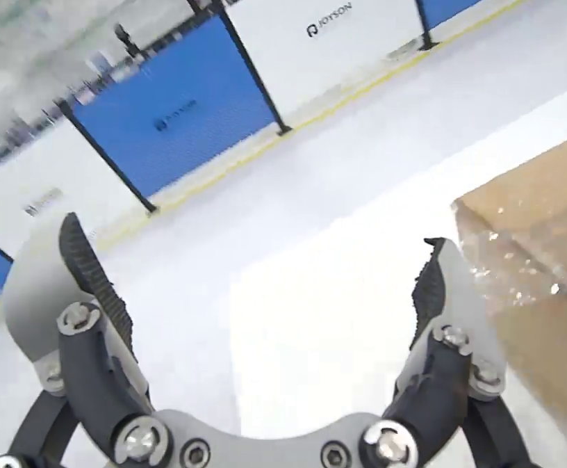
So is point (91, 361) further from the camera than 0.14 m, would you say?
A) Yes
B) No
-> B)
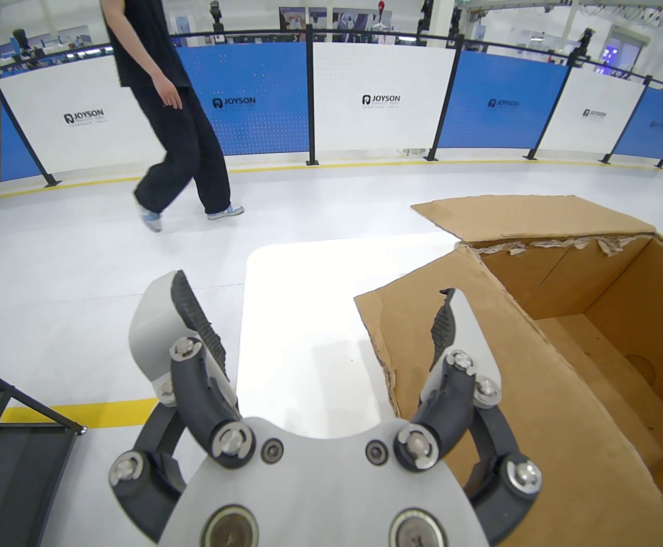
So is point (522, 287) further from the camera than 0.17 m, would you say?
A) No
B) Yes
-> B)
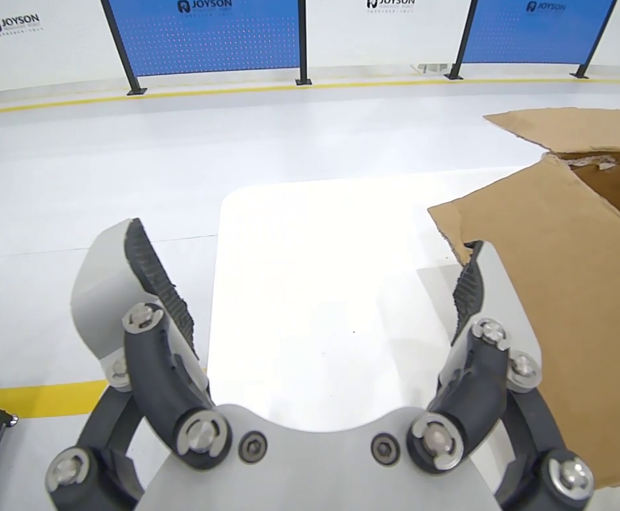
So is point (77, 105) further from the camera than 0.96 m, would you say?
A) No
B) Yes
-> B)
